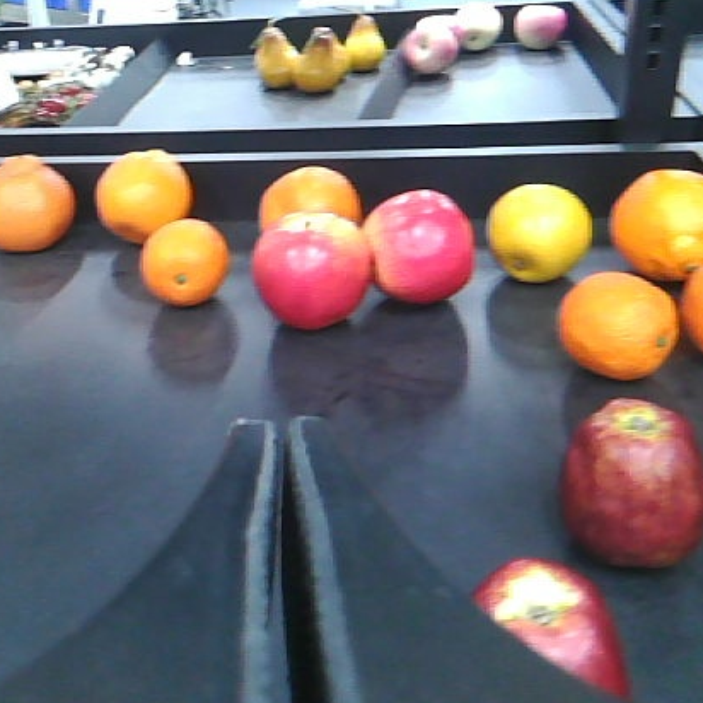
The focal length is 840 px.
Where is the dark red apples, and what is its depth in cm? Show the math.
Location: (633, 482)
Opposite edges: (636, 400), (636, 567)
Apparent size = 567 - 400 = 167 px
True size ≈ 8.3 cm
Distance from the camera = focal length · true size / apparent size = 840 · 8.3 / 167 = 41.7 cm
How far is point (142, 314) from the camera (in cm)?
74.3
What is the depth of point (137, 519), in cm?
50.7
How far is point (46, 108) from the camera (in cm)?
131.4
